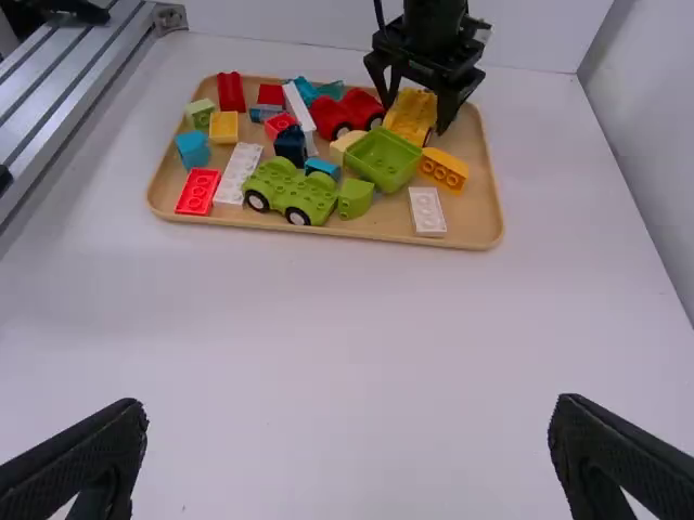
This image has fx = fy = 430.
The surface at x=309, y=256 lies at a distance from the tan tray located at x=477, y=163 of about 25.2 centimeters.
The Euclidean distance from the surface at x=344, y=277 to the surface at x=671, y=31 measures 51.0 centimeters.
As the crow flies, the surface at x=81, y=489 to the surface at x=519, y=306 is 39.7 centimeters.
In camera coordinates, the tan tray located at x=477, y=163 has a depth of 52.5 centimeters.
